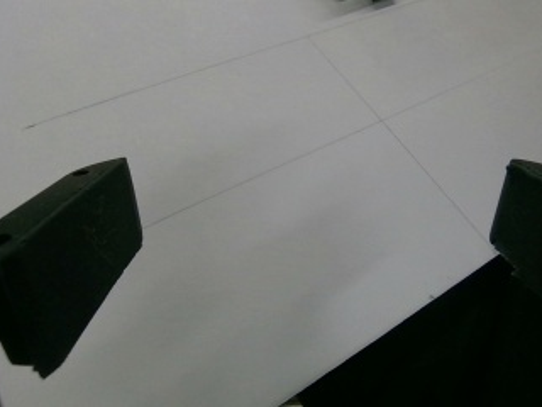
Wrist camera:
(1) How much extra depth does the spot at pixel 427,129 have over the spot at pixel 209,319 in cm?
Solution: About 6.6 cm.
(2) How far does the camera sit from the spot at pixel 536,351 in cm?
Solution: 17.5 cm.
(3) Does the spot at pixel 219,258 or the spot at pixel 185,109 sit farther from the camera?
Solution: I'd go with the spot at pixel 185,109.
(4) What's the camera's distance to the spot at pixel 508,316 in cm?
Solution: Its depth is about 18.3 cm.
